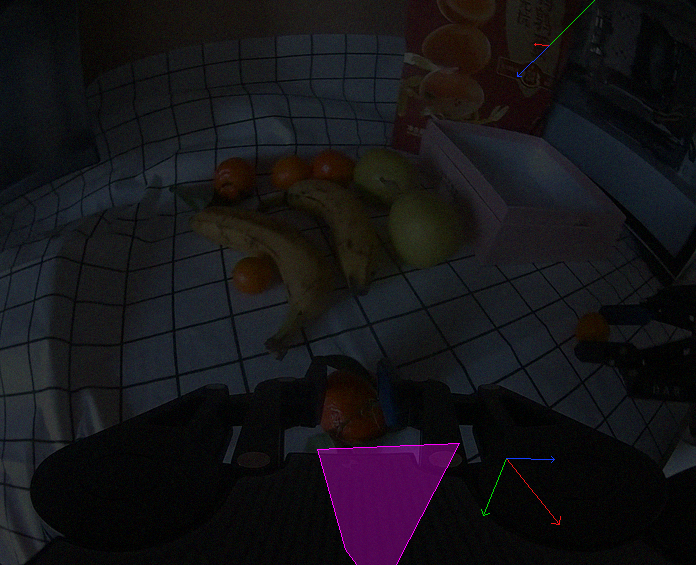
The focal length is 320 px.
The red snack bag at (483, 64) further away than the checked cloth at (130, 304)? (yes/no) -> Yes
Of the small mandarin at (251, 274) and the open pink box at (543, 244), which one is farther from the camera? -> The open pink box
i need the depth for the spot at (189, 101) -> 30.1 cm
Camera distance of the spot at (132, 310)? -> 22.7 cm
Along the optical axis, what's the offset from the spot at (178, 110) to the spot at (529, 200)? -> 7.6 cm
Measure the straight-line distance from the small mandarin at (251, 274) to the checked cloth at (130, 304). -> 11.5 cm
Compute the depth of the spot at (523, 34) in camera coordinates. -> 28.5 cm
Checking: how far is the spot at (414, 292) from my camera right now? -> 25.9 cm
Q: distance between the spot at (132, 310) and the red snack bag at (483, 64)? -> 47.4 cm
